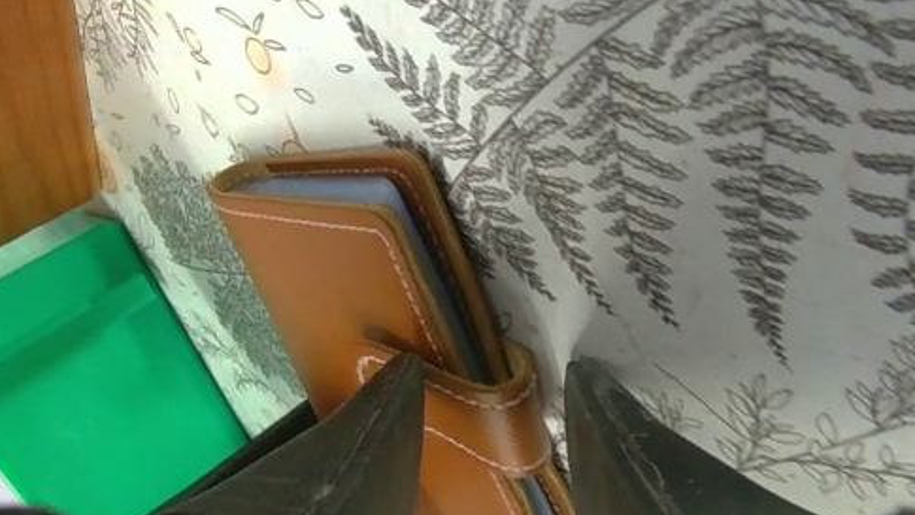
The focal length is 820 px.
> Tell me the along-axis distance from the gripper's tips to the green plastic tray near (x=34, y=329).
8 centimeters
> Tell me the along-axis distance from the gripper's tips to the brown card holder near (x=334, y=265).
2 centimeters
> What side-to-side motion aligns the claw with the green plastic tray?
Left: 16 centimeters
